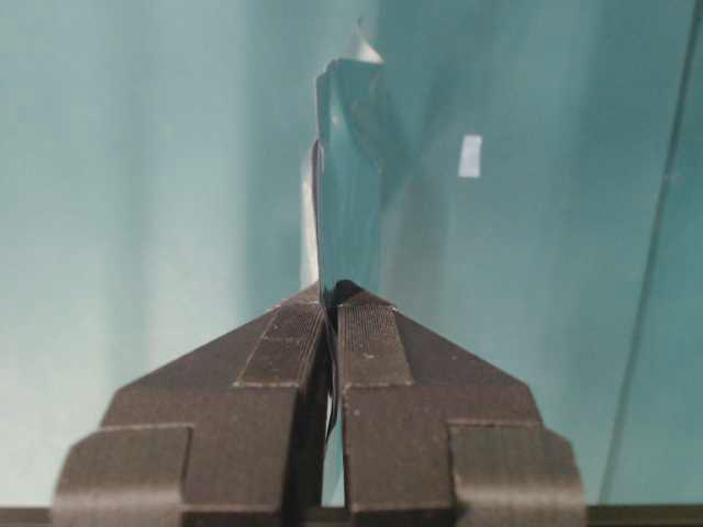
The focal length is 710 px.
> depth from camera for the point at x=683, y=325
[cm]
34.0
> Between the point at x=489, y=483 and the point at x=479, y=286, what's closest to the camera?
point at x=489, y=483
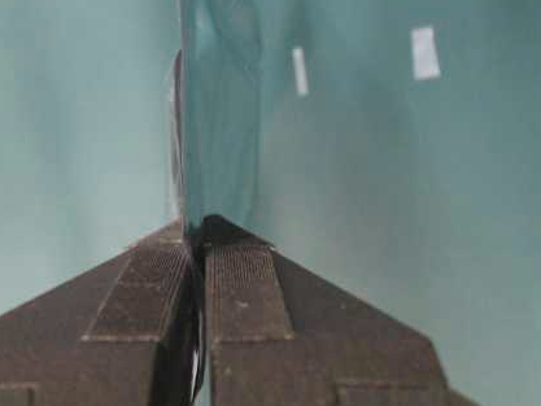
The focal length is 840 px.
> depth from camera for the point at x=88, y=343
[cm]
9.0
